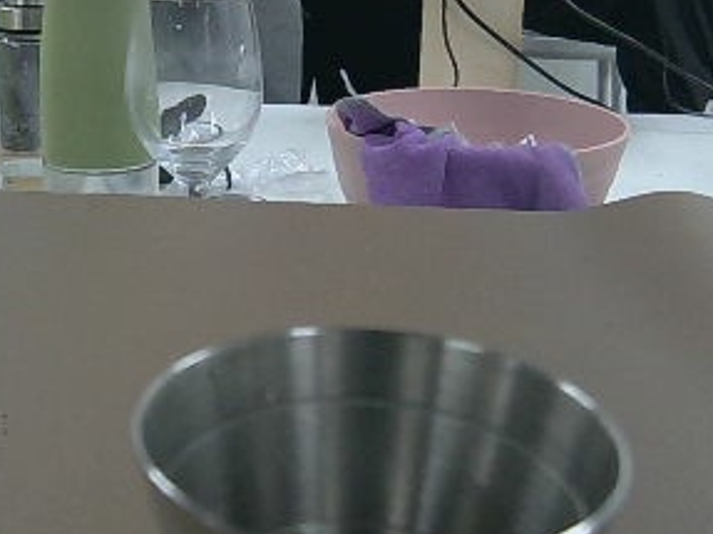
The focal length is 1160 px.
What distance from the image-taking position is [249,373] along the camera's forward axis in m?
0.129

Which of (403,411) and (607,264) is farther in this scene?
(607,264)

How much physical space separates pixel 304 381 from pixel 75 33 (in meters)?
0.553

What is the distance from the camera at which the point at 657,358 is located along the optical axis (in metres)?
0.409

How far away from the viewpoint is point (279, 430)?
5.16 inches

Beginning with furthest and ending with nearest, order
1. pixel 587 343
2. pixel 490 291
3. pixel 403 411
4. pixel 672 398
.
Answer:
pixel 490 291, pixel 587 343, pixel 672 398, pixel 403 411

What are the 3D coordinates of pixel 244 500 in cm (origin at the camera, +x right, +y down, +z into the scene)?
(-1.3, 2.6, 13.0)

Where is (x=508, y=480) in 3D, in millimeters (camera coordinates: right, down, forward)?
(16, 23, 125)

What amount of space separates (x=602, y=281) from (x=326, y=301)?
0.373ft

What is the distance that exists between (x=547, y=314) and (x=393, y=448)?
1.043 ft

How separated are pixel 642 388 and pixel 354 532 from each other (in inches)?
10.63

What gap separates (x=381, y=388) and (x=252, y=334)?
0.934 ft

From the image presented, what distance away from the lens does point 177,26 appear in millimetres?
595

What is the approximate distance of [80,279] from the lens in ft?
1.503

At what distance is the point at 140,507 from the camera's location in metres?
0.306

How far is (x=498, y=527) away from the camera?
0.413 feet

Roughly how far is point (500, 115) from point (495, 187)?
0.191 meters

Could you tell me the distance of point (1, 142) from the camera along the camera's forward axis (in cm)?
77.2

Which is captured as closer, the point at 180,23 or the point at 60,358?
the point at 60,358

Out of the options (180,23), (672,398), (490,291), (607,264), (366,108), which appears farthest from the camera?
(366,108)

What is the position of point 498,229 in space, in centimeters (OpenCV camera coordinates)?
(6.3, -1.7, 53.1)

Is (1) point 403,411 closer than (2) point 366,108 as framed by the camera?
Yes

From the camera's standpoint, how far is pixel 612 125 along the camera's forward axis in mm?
785
